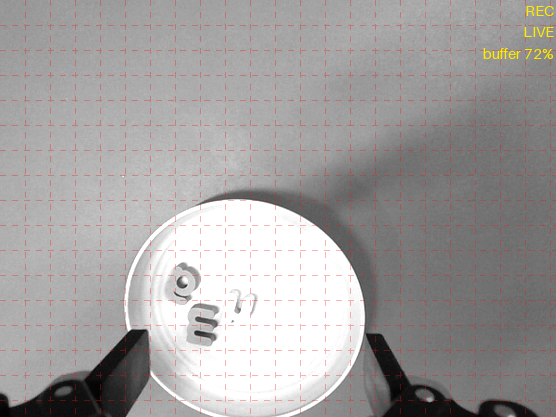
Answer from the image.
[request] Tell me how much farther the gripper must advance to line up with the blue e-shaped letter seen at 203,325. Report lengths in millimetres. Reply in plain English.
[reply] 154 millimeters forward.
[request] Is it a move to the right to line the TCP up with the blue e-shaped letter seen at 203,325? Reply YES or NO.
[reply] NO
